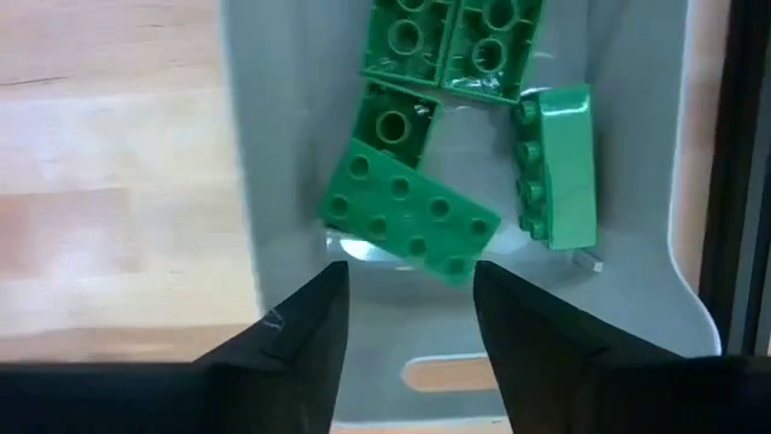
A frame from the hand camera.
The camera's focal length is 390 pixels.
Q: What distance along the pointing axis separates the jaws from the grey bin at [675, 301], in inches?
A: Around 1in
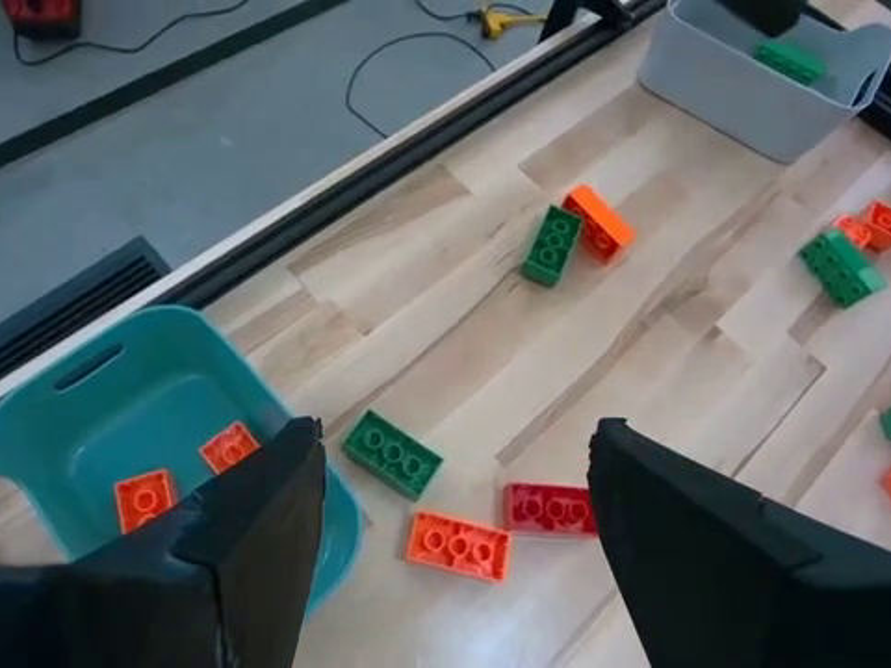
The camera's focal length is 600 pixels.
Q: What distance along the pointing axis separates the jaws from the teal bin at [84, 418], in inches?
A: Around 10in
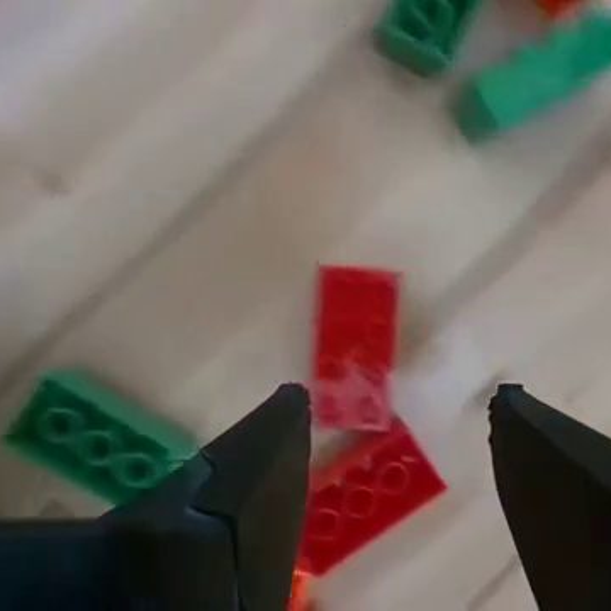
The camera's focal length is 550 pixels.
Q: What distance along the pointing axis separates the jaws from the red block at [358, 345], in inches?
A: Around 4in
